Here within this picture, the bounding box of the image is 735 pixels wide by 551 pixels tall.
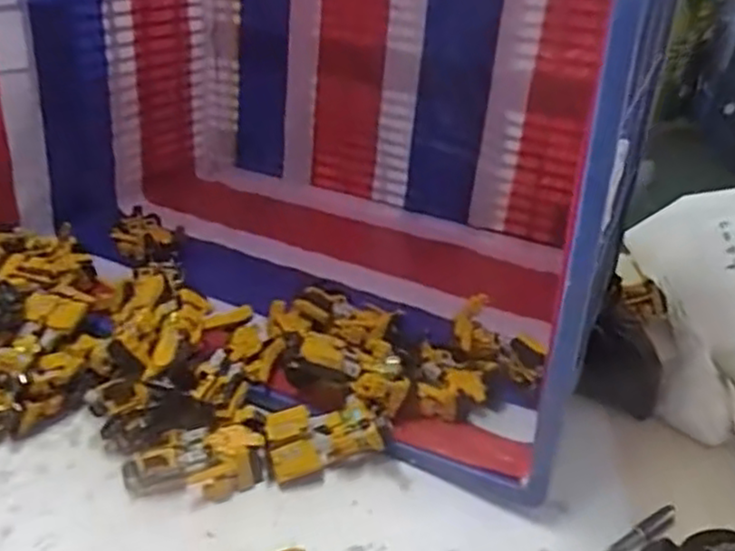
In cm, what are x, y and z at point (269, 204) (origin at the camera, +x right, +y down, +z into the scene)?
(-13.8, -10.3, 98.1)

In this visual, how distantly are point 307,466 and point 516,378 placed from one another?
0.713 feet

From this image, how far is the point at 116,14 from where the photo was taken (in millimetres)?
770

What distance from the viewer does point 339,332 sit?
0.668 meters

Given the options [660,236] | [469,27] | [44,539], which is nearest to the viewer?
[44,539]

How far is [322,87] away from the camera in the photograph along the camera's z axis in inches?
36.22

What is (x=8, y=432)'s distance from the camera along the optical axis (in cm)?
59.3

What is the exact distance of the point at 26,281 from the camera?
66.6 cm

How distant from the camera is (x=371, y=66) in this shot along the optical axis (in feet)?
2.901

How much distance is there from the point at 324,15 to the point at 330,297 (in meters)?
0.396

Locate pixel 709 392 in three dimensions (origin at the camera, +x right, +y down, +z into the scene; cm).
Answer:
(33.7, 11.4, 69.1)

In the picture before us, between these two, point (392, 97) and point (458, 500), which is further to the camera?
point (392, 97)

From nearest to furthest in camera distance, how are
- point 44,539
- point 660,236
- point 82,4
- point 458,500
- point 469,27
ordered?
point 44,539 → point 458,500 → point 82,4 → point 469,27 → point 660,236

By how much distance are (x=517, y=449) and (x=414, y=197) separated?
16.87 inches

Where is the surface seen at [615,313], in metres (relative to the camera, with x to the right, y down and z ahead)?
(0.267, 0.039, 0.748)

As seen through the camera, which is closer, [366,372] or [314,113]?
[366,372]

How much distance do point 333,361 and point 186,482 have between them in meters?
0.150

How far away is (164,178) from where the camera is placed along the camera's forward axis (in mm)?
950

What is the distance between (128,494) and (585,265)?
1.288ft

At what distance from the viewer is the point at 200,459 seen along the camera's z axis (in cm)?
58.3

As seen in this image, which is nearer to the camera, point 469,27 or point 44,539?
point 44,539

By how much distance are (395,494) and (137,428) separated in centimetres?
21.9

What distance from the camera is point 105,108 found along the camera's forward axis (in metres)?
0.801
